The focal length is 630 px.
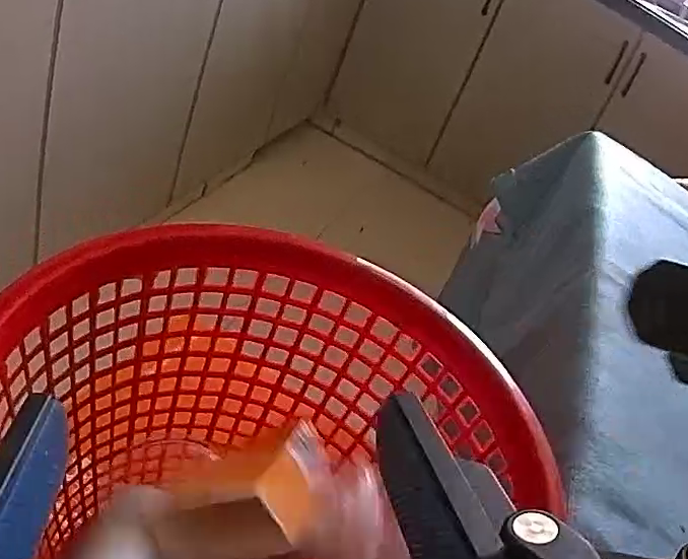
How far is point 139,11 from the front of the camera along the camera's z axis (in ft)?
2.626

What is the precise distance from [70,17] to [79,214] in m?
0.388

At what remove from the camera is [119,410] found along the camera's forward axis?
0.253 meters

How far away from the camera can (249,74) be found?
4.148 ft

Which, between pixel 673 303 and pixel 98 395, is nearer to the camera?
pixel 673 303

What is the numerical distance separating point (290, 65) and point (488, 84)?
55.8 centimetres

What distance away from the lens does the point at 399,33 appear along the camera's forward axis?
164.4 cm

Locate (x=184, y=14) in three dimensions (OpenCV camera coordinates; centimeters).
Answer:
(-24.4, -42.4, 90.8)

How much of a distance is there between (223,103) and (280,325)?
1.057 metres

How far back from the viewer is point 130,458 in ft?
0.824

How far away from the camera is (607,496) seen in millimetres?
225

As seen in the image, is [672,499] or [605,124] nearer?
[672,499]

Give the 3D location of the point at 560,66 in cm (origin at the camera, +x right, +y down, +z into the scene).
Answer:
(59.1, -54.3, 151.3)

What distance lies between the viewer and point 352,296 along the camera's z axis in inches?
10.44

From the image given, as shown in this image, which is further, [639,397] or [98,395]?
[639,397]

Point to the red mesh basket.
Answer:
(228, 279)

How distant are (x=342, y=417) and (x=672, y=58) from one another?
60.26 inches

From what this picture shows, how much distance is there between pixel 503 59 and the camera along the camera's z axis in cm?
156.5
